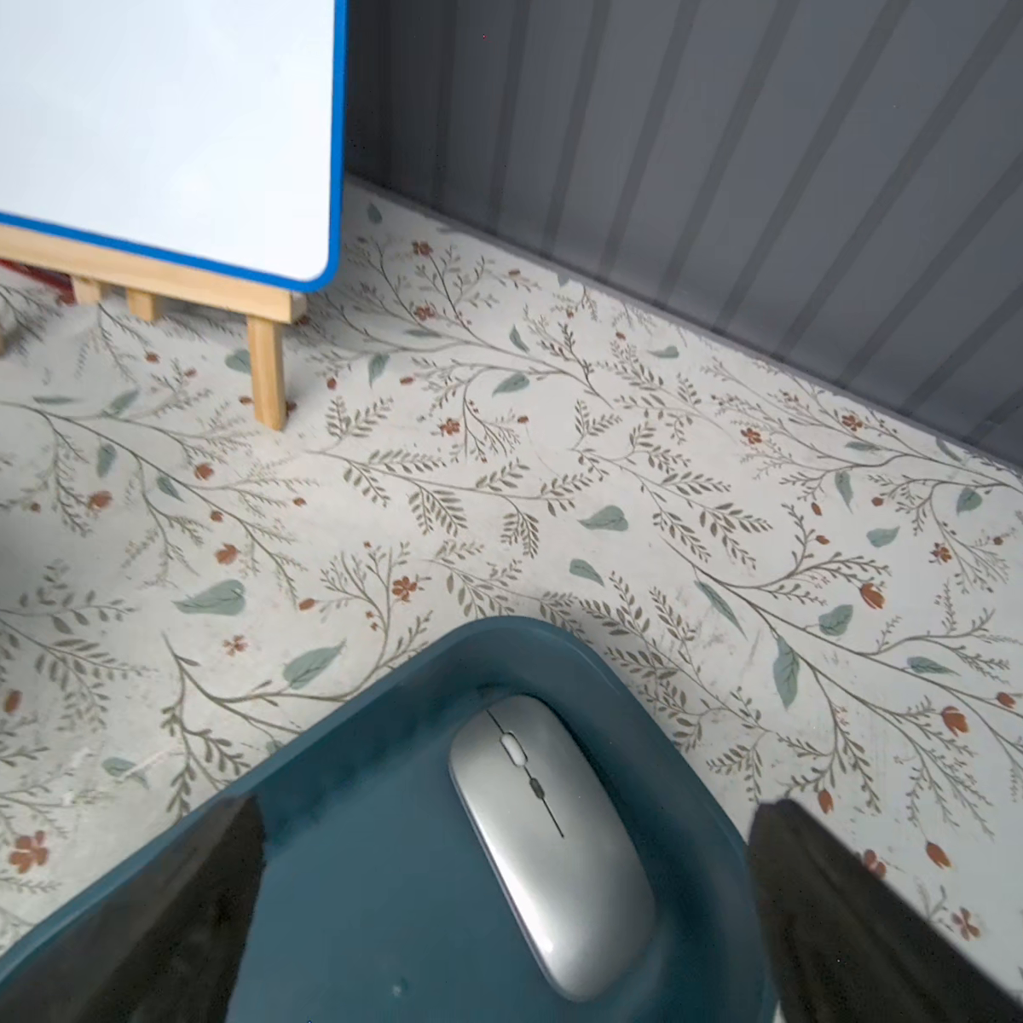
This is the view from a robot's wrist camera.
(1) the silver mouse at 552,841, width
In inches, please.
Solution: about 2.2in
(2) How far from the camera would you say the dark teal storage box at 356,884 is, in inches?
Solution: about 9.3in
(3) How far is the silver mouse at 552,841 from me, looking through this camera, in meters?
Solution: about 0.237m
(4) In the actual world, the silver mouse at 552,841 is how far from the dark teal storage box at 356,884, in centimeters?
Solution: about 8.3cm
